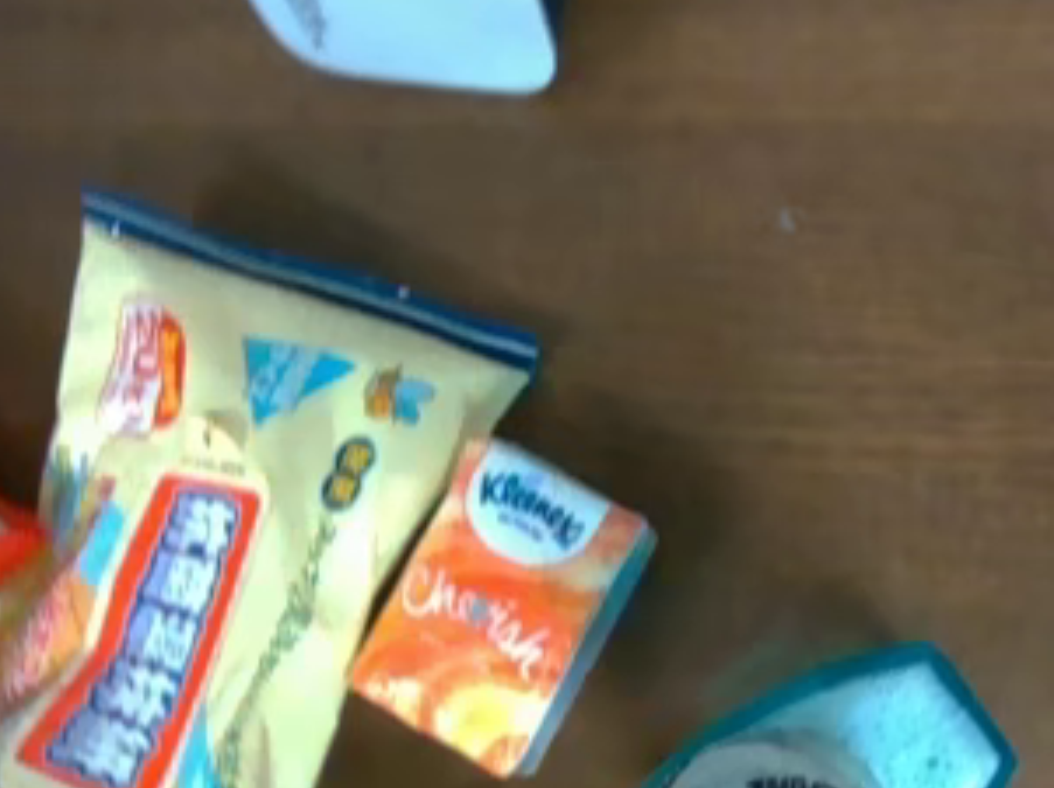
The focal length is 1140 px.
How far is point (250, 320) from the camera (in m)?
0.311
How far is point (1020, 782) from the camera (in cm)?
29.1
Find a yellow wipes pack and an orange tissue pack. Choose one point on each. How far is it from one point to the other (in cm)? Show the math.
Yellow wipes pack: pixel (281, 390), depth ≈ 29.9 cm
Orange tissue pack: pixel (530, 555), depth ≈ 28.8 cm
Gap in the image plane ≈ 8.0 cm
Depth gap = 29.9 − 28.8 = 1.1 cm
Straight-line distance = √(gap in the image plane² + depth gap²) = √(8.0² + 1.1²) = 8.1 cm
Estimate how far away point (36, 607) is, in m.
0.307
